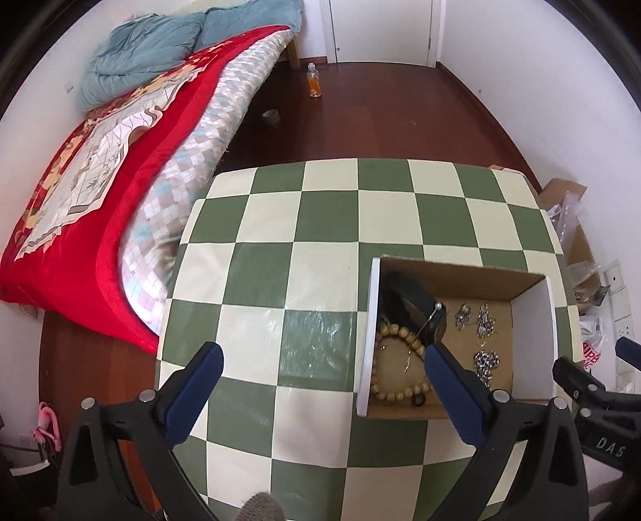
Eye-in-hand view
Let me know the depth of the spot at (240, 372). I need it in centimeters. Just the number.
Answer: 22.8
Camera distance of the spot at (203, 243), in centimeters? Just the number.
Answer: 29.8
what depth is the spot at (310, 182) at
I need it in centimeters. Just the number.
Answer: 32.0
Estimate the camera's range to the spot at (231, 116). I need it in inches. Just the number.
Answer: 19.2
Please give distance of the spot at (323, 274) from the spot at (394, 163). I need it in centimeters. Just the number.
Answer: 19.9
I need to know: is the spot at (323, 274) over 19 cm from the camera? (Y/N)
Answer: Y
